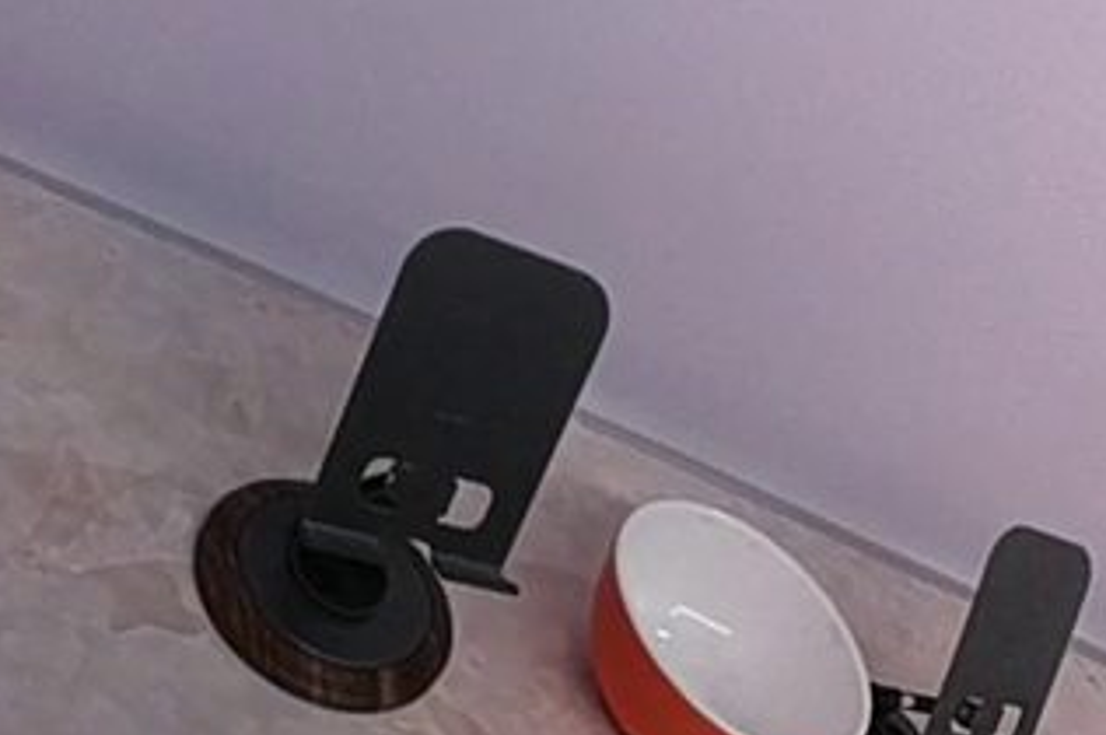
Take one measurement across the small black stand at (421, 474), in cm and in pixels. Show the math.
Actual span ≈ 15.1 cm
Endpoints: (266, 677), (575, 275)
Span in pixels = √((575 - 266)² + (677 - 275)²) = 507 px
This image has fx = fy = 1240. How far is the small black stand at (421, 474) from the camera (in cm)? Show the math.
Depth = focal length × actual span / span in pixels = 1240 × 15.1 / 507 = 36.9 cm
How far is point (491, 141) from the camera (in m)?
0.528
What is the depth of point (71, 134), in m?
0.522
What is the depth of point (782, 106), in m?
0.515
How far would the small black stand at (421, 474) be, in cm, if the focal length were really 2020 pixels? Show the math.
Depth = focal length × actual span / span in pixels = 2020 × 15.1 / 507 = 60.2 cm
